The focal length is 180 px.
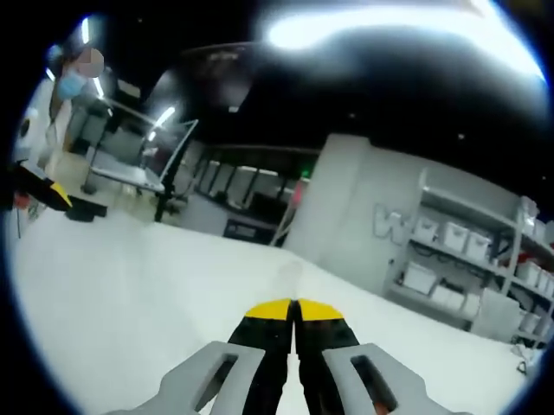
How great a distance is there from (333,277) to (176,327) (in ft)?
2.728

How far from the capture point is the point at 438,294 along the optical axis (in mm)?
1502

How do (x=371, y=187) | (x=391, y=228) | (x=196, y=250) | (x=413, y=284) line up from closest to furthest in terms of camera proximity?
1. (x=196, y=250)
2. (x=413, y=284)
3. (x=391, y=228)
4. (x=371, y=187)

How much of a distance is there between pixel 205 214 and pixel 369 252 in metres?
2.378

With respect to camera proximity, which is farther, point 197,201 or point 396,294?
point 197,201

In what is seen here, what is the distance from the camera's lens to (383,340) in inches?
13.80

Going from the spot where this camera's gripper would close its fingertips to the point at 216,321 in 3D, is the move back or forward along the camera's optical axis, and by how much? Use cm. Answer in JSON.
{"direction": "forward", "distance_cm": 12.0}

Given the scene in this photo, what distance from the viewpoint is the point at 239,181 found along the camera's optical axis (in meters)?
4.510

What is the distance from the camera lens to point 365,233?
8.357 feet

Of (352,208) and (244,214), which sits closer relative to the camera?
(244,214)

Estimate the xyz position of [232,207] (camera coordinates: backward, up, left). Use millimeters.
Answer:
(-2552, 97, 827)

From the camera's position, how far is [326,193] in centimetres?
273.2

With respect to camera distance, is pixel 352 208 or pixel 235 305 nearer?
pixel 235 305

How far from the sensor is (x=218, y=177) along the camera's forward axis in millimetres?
4962

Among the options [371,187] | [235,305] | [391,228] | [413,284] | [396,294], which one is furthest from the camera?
[371,187]

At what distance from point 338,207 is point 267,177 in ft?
6.845

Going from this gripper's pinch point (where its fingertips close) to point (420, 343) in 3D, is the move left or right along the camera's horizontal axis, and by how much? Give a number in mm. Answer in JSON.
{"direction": "right", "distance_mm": 385}

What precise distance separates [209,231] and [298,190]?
1.476 metres

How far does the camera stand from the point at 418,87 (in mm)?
1343

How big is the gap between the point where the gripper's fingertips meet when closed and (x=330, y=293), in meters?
0.564

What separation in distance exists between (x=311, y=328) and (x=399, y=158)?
3153 mm

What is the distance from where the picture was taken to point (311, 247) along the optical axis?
8.748ft

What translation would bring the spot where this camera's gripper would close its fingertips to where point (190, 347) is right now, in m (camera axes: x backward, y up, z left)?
(-0.035, -0.117, 0.140)

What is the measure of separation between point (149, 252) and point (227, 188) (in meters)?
4.601

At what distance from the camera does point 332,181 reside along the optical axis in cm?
273.0

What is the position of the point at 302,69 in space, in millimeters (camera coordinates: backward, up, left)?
(-1948, 2012, -174)

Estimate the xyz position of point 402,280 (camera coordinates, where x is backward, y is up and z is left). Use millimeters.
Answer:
(-1845, -811, -1377)
